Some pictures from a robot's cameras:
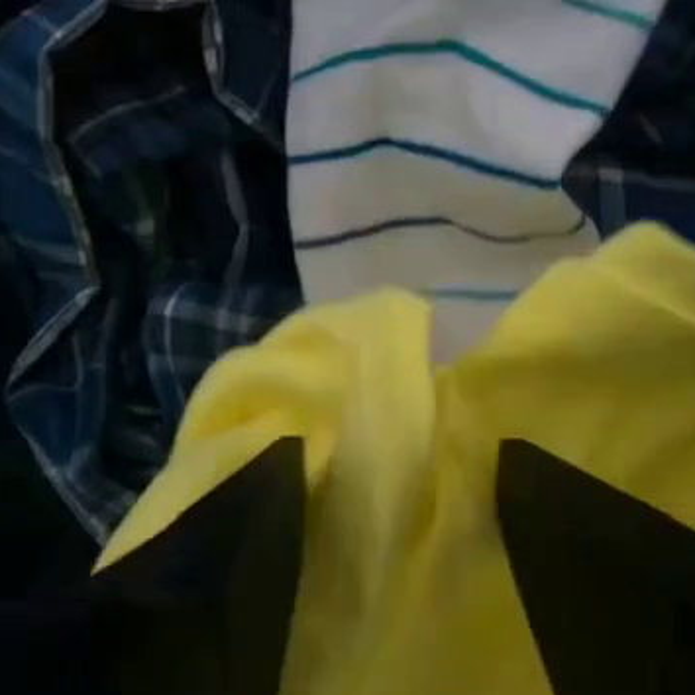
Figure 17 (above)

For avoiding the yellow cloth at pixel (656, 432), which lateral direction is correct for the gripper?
Left

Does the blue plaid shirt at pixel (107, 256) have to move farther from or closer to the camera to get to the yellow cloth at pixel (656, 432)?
Closer

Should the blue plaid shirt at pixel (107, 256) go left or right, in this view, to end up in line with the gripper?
Right

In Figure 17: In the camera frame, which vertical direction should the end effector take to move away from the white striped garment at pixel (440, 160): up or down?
Down

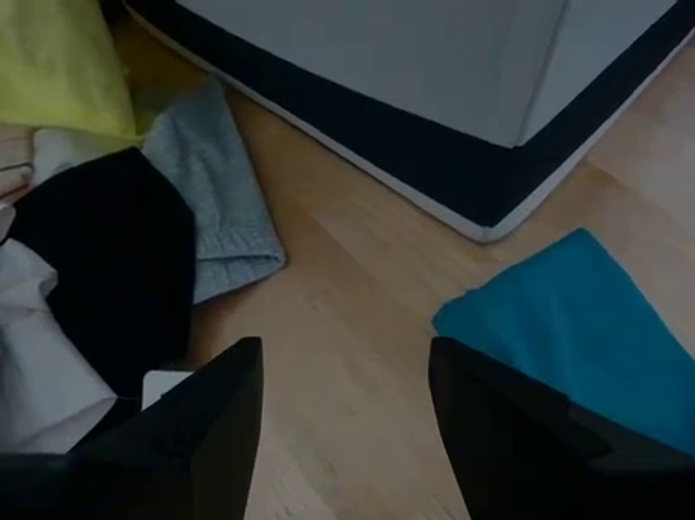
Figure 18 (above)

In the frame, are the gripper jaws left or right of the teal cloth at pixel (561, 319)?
Left

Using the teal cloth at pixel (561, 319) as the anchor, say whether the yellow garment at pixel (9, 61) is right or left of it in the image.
Left

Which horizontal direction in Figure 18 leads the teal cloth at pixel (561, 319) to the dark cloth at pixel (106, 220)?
Left

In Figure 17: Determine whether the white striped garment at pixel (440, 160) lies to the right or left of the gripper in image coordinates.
Right

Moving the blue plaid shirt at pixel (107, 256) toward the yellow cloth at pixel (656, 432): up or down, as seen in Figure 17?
Down

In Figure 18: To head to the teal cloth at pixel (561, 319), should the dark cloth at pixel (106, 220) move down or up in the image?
Down

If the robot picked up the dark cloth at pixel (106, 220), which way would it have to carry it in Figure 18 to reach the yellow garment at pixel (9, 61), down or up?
Up

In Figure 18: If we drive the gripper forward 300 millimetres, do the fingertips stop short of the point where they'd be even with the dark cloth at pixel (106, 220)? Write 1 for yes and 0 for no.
0

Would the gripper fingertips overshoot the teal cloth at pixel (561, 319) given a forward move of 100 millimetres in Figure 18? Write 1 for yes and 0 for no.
1

